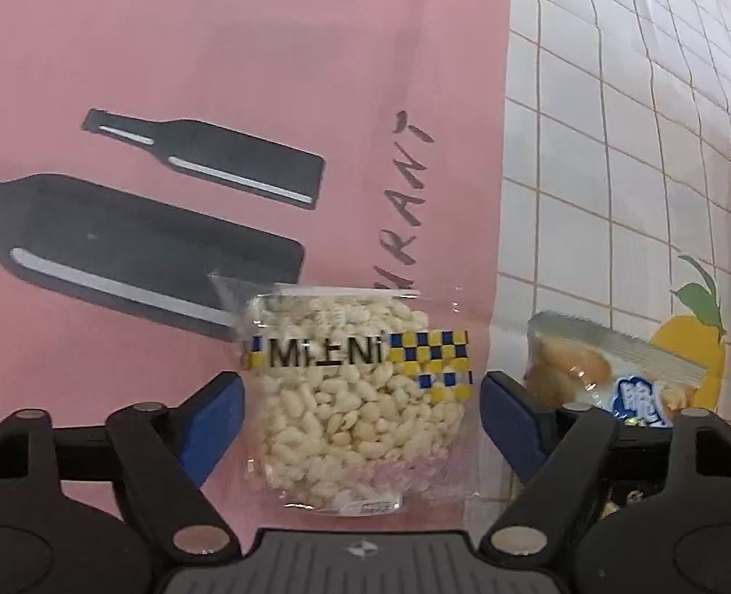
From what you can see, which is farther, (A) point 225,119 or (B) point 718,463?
(A) point 225,119

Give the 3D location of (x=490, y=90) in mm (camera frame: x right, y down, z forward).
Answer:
(63, -103, 252)

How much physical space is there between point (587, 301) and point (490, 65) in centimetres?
13.0

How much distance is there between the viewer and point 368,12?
9.32 inches

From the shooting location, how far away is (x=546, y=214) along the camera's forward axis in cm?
24.6

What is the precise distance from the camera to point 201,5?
20.8 cm

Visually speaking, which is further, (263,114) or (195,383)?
(263,114)

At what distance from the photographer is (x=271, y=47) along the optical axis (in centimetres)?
21.5

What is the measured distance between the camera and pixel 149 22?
0.650 ft

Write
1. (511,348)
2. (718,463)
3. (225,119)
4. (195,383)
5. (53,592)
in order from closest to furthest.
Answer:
1. (53,592)
2. (718,463)
3. (195,383)
4. (225,119)
5. (511,348)

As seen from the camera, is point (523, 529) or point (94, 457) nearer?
point (523, 529)

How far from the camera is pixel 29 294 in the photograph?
0.534 ft

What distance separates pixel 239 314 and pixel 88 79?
0.379ft

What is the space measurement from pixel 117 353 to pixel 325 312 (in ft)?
0.241

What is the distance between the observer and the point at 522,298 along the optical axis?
0.231 meters

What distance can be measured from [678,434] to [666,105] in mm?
308

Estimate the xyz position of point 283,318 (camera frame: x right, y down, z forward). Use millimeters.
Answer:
(-26, 7, 171)

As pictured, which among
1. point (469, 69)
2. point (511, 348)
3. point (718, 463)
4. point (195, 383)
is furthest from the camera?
point (469, 69)

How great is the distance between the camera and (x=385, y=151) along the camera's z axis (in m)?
0.223

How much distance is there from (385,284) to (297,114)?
7.9cm

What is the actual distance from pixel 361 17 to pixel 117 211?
14.7cm

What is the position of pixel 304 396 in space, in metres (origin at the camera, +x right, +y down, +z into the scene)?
(-0.019, 0.031, 0.167)

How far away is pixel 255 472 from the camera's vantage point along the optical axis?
17.7 centimetres
